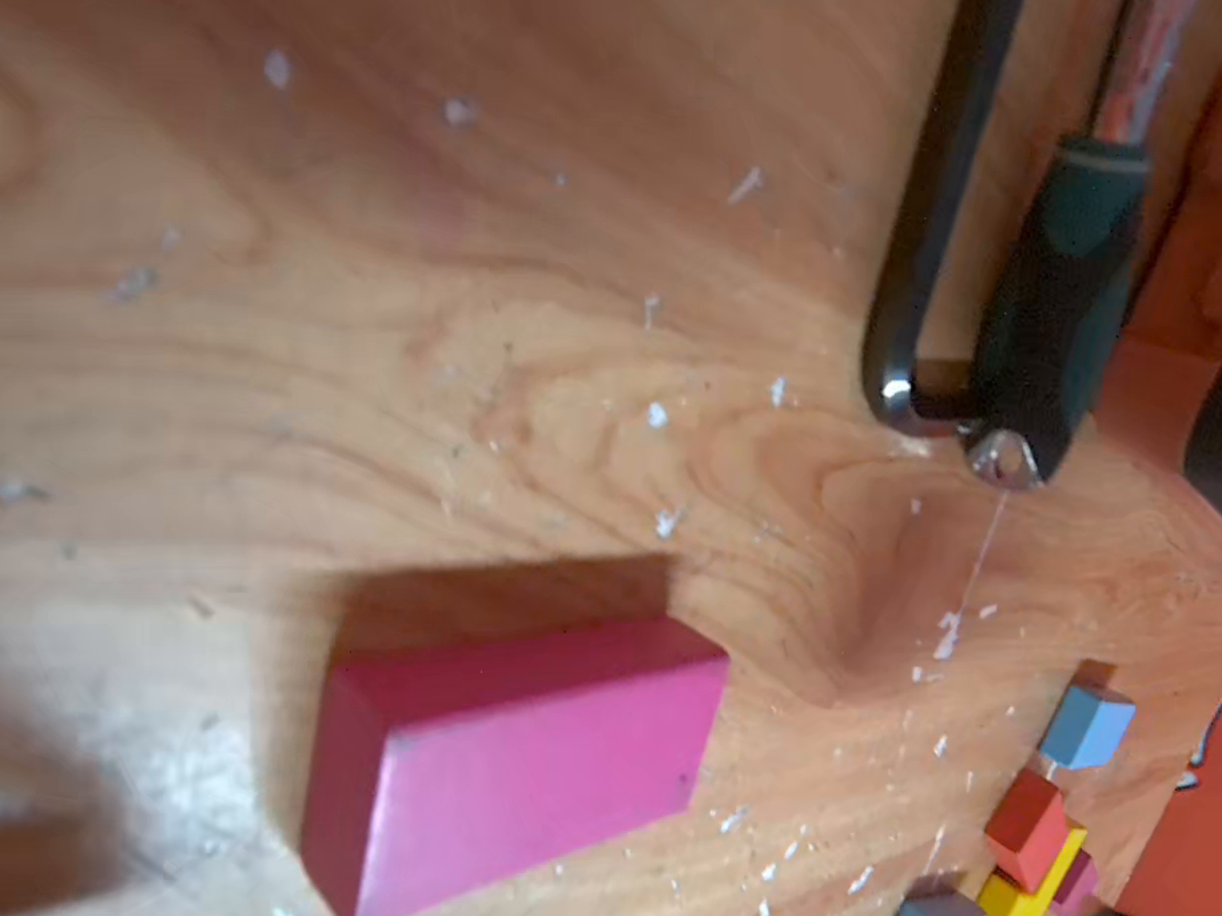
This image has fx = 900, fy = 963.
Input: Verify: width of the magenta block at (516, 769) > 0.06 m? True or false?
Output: False.
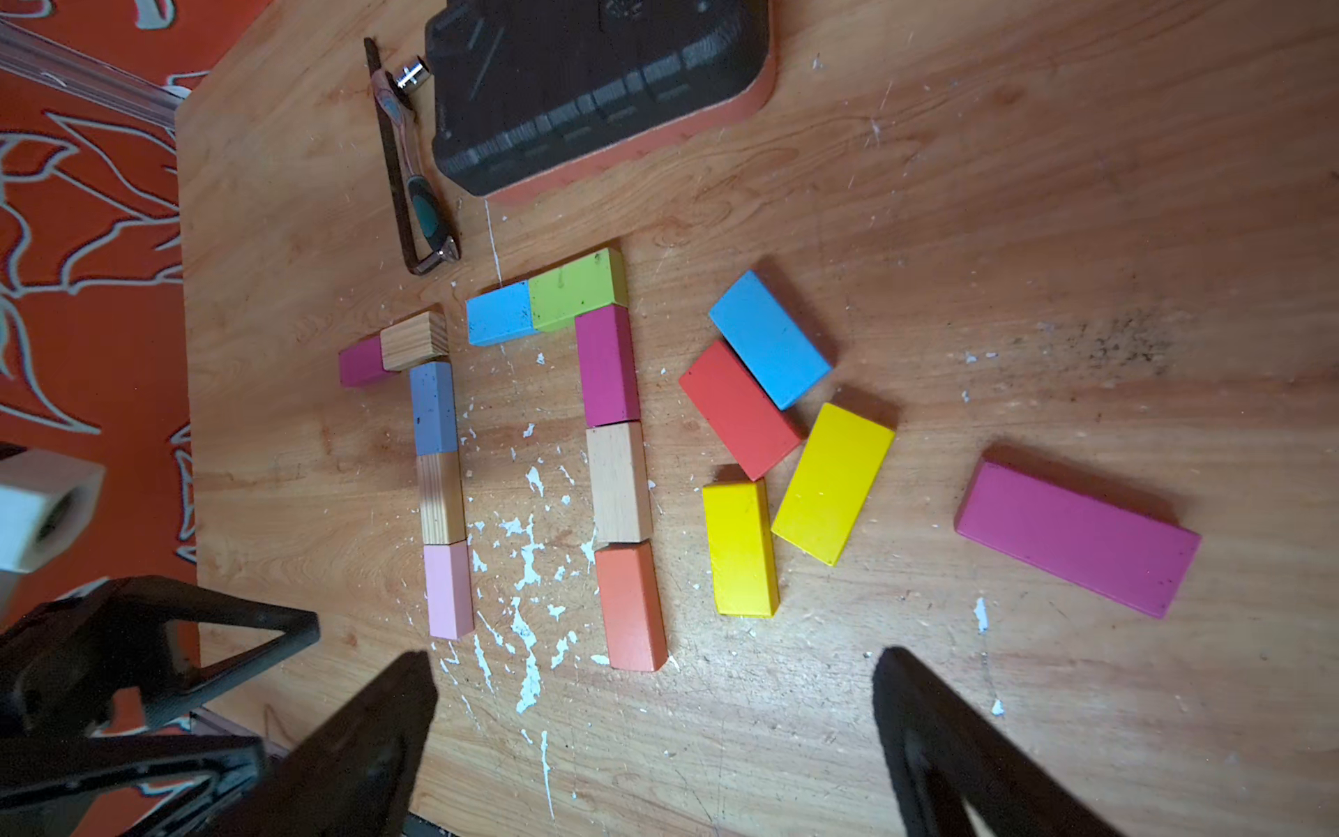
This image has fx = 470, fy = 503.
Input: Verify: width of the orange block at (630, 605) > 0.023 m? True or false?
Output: True.
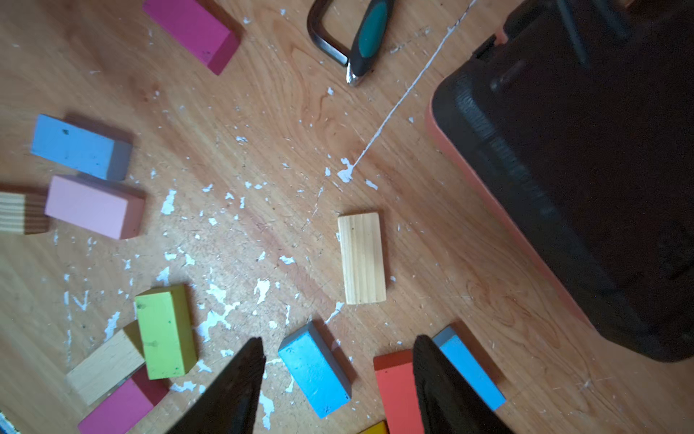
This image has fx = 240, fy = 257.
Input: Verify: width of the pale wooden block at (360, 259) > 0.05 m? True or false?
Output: False.
